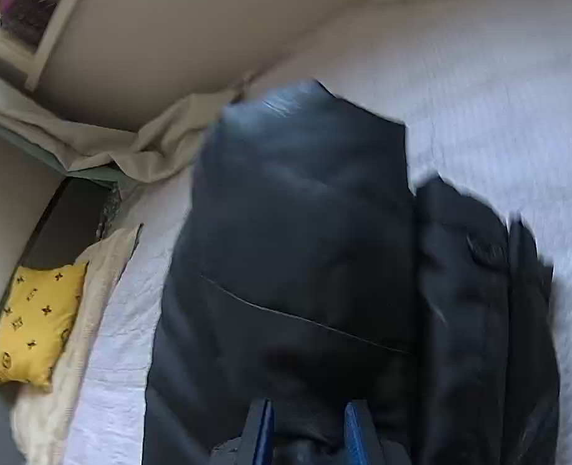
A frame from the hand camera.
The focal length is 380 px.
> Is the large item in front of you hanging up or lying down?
Lying down
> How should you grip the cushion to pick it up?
Pinch an edge or corner gently
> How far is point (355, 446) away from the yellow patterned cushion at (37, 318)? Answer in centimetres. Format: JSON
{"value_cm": 99.6}
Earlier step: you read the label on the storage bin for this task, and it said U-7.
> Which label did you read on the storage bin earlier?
U-7
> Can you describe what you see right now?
A dark, smooth item of soft material with a seam across it lies on a pale fabric surface, with a yellow patterned cushion and some beige cloth off to the left.
